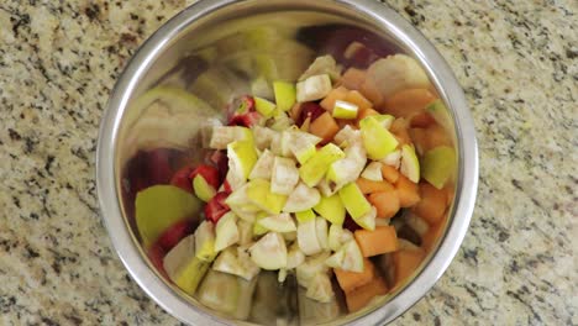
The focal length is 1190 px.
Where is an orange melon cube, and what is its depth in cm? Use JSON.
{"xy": [377, 241], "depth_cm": 81.1}
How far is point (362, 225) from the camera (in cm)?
81.0
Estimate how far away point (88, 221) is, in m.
0.876
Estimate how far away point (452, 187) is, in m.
0.787
